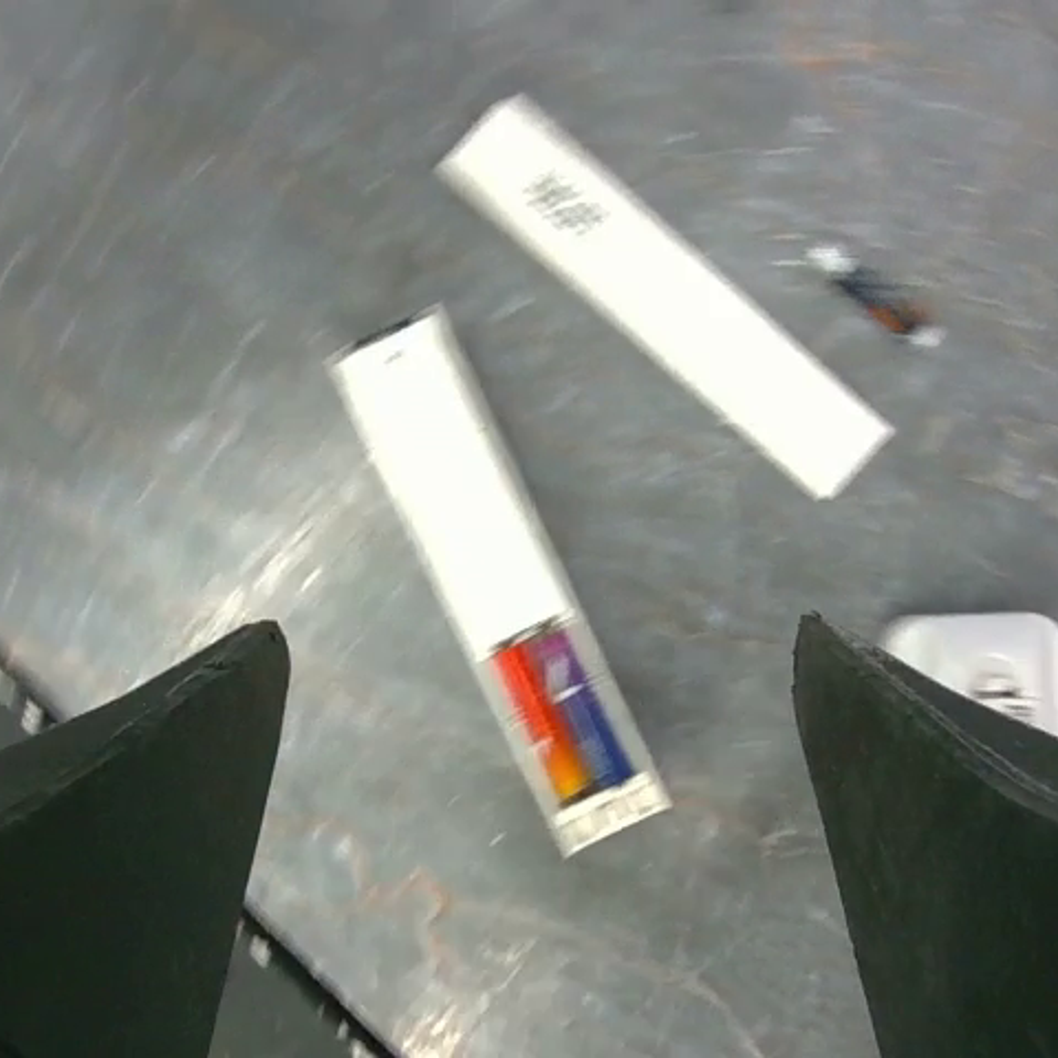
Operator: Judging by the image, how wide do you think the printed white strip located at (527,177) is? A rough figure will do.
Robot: approx. 0.03 m
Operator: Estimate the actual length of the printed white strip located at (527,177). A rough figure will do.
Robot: approx. 0.15 m
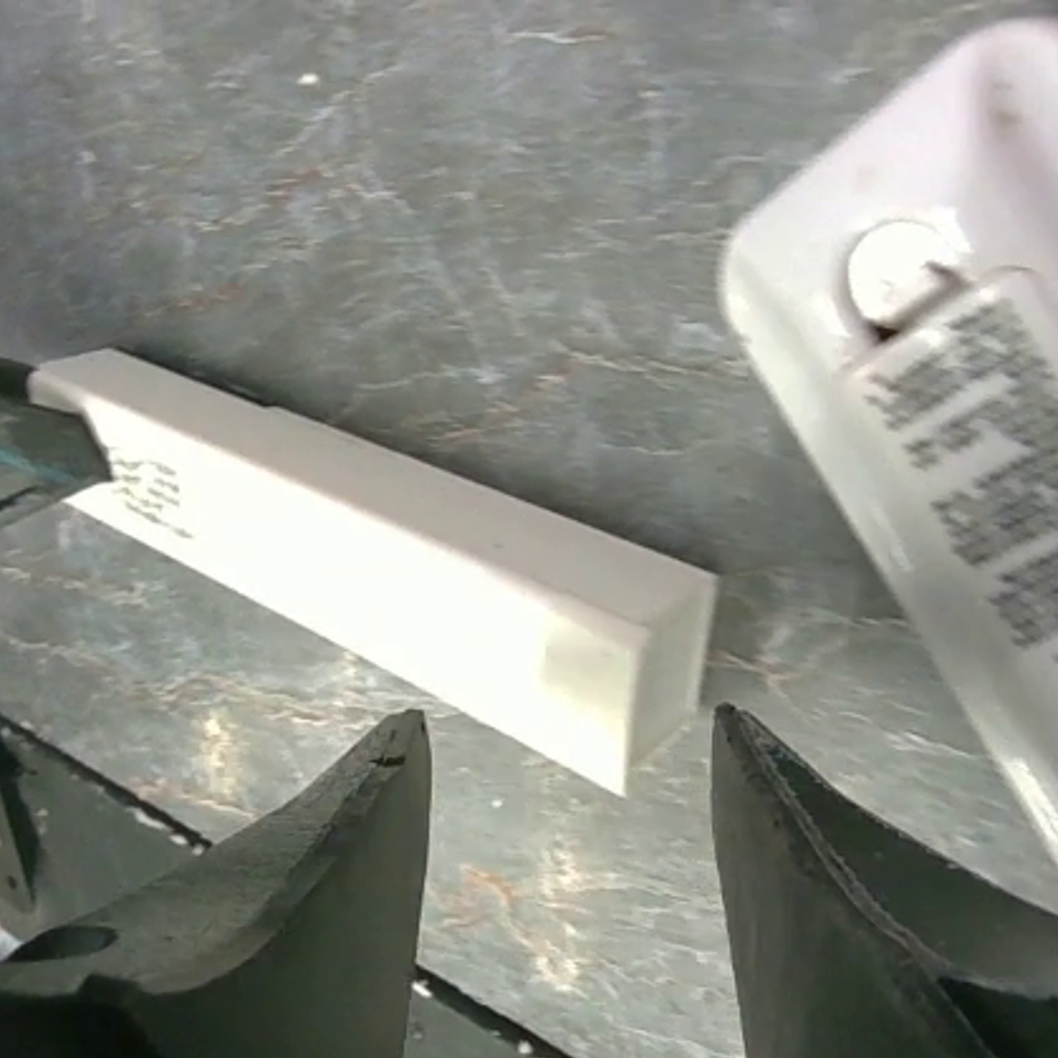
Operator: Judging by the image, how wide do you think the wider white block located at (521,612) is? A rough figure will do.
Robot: approx. 0.03 m
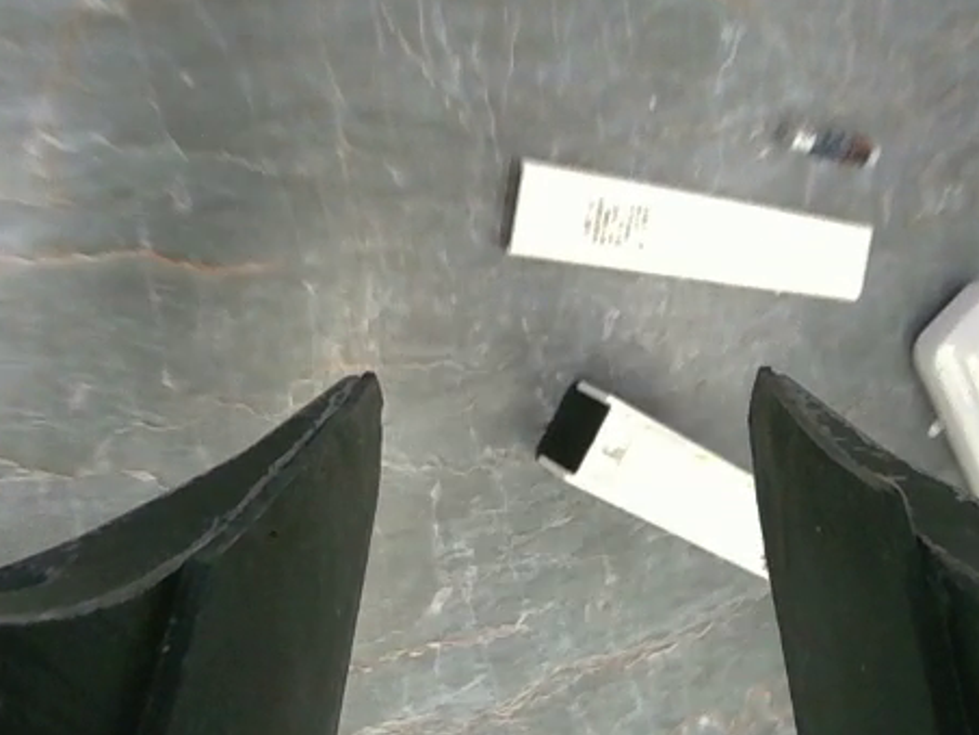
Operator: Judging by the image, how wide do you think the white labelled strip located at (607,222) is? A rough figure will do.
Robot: approx. 0.03 m
